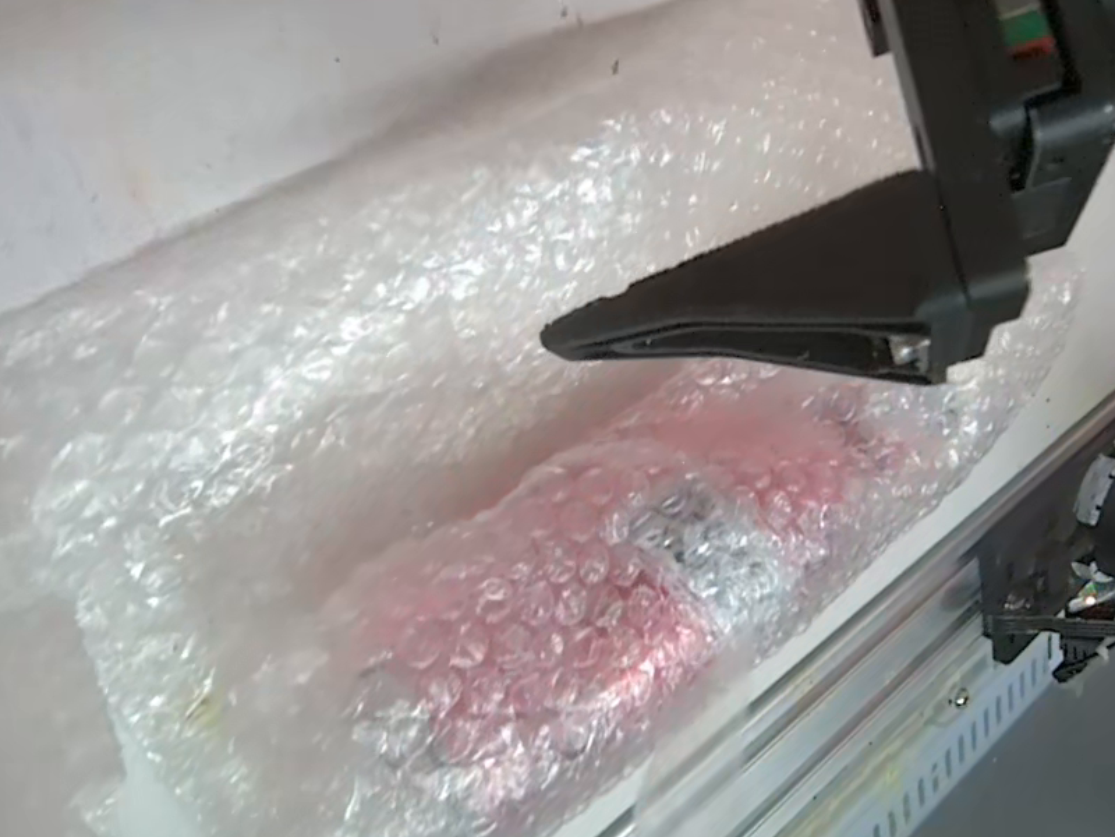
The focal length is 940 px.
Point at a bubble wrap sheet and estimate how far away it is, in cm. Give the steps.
Pixel: (413, 558)
Endpoints: (349, 158), (708, 673)
Span in pixels = √((708 − 349)² + (673 − 158)²) = 628 px
Physical span ≈ 14.5 cm
Depth = focal length × physical span / span in pixels = 940 × 14.5 / 628 = 21.7 cm
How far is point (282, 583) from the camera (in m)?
0.225
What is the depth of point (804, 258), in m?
0.160
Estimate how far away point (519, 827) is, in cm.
21.6
